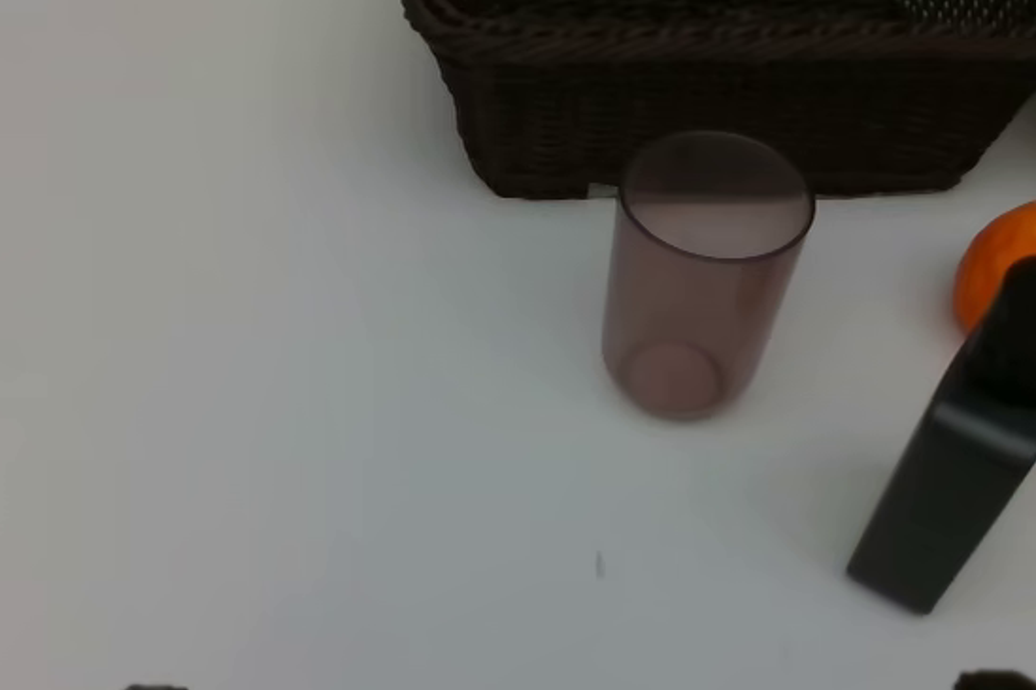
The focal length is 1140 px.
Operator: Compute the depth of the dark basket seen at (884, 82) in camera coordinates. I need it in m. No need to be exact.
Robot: 0.46
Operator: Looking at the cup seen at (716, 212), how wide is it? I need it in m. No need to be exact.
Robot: 0.06
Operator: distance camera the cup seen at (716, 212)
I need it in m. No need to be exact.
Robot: 0.41
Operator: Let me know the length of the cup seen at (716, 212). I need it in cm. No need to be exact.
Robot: 11
